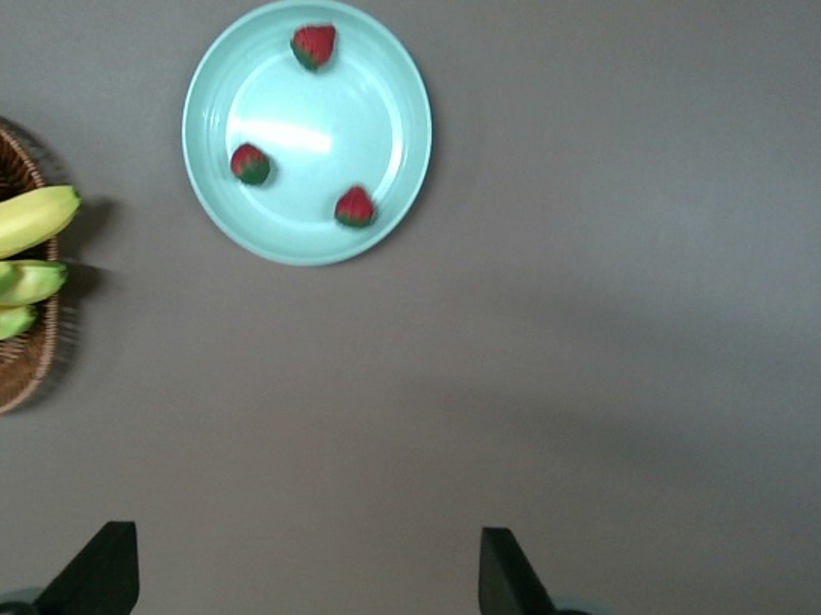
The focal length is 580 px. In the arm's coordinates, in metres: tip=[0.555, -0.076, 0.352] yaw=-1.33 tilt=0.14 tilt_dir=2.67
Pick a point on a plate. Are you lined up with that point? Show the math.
Plate: at (372, 62)
Going straight down, the gripper lands at: (371, 333)
Error right in the picture ≈ 0.005 m
Error up in the picture ≈ 0.217 m
Picture right, in the arm's axes = (cos(yaw), sin(yaw)) = (cos(-1.33), sin(-1.33)) = (0.238, -0.971)
Picture up, in the arm's axes = (-sin(yaw), cos(yaw)) = (0.971, 0.238)
Move = error right × picture right + error up × picture up = 0.005 × (0.238, -0.971) + 0.217 × (0.971, 0.238) = (0.212, 0.047) m
New position = tip + move = (0.555, -0.076) + (0.212, 0.047) = (0.767, -0.029) m
Distance to move = √(0.212² + 0.047²) = 0.217 m
Lined up (within 0.02 m)? 0.217 ≥ 0.02, so no
